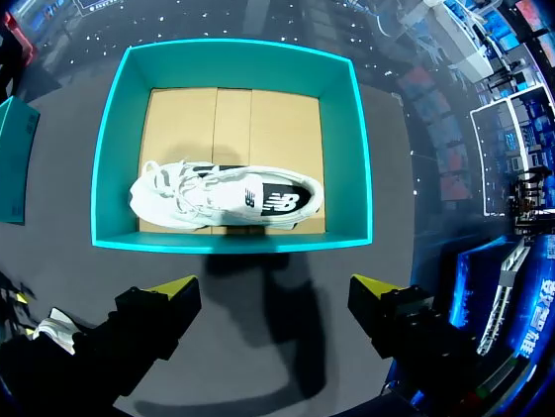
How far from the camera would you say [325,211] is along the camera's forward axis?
39.6 centimetres

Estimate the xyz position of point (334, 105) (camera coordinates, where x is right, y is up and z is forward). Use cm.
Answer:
(10.5, 18.8, 34.1)

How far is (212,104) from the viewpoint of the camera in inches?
13.85

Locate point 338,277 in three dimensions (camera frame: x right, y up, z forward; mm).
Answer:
(127, -144, 406)

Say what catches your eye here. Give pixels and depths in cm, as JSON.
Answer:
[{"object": "white sneaker", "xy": [226, 195], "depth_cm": 26.7}]

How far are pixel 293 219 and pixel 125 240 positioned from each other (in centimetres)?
22.7

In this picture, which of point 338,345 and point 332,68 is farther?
point 338,345

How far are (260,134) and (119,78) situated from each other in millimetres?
271

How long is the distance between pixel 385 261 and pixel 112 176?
0.558 m

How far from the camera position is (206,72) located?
302 millimetres

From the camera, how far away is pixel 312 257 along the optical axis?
0.393 m

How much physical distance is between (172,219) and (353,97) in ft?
1.085

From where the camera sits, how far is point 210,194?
0.264 m

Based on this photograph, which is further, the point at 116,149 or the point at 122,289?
the point at 122,289

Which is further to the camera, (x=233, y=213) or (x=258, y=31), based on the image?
(x=258, y=31)

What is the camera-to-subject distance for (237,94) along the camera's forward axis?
14.31 inches

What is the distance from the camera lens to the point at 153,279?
32.3cm

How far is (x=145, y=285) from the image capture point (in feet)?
1.045
